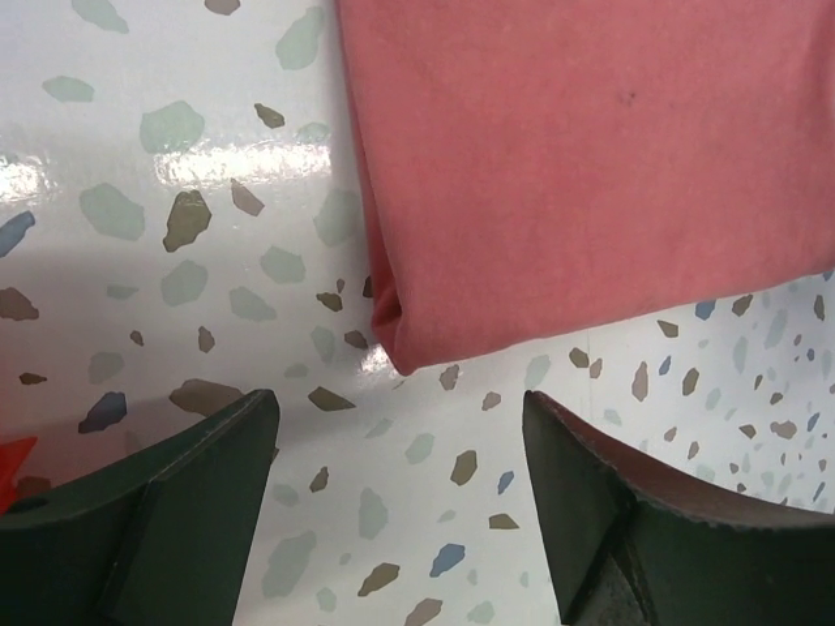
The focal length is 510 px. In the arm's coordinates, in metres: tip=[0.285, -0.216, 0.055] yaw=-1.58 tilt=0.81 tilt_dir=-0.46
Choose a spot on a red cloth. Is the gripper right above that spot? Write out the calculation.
Red cloth: pixel (583, 163)
Where the gripper would land: (349, 367)
Offset right in the image ≈ 0.093 m
Offset up in the image ≈ 0.079 m
Image right, in the arm's axes = (cos(yaw), sin(yaw)) = (cos(-1.58), sin(-1.58)) = (-0.009, -1.000)
Image up, in the arm's axes = (-sin(yaw), cos(yaw)) = (1.000, -0.009)
Move = offset right · image right + offset up · image up = 0.093 · (-0.009, -1.000) + 0.079 · (1.000, -0.009) = (0.078, -0.094) m
New position = tip + move = (0.285, -0.216) + (0.078, -0.094) = (0.363, -0.310) m
Length of the move = √(0.078² + (-0.094)²) = 0.122 m
Lined up (within 0.02 m)? 0.122 ≥ 0.02, so no
